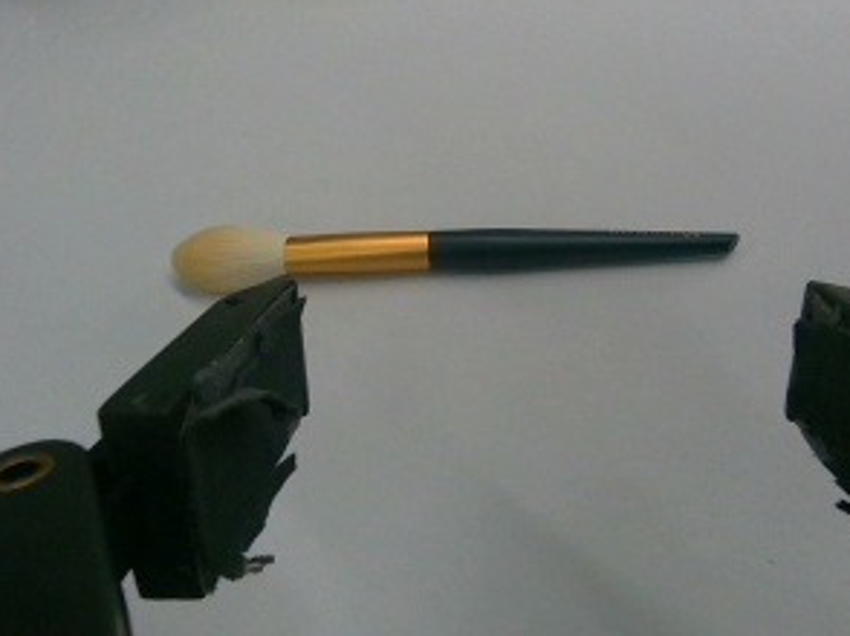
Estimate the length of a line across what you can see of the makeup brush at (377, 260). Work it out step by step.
Actual size ≈ 16.1 cm
Edge pixels: (174, 260), (669, 260)
Apparent size = 669 − 174 = 495 px
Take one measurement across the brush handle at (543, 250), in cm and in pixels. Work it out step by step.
Actual size ≈ 10.1 cm
Edge pixels: (429, 250), (730, 250)
Apparent size = 730 − 429 = 301 px
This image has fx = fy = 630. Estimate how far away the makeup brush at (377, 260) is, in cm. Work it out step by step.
Depth = focal length × actual size / apparent size = 630 × 16.1 / 495 = 20.5 cm
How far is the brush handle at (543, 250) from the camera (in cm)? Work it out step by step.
Depth = focal length × actual size / apparent size = 630 × 10.1 / 301 = 21.1 cm
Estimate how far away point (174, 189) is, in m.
0.239
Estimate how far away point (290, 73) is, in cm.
29.0
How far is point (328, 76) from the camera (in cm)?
28.8
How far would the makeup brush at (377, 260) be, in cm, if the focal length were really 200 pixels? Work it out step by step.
Depth = focal length × actual size / apparent size = 200 × 16.1 / 495 = 6.5 cm
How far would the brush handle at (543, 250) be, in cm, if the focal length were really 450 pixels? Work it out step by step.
Depth = focal length × actual size / apparent size = 450 × 10.1 / 301 = 15.1 cm
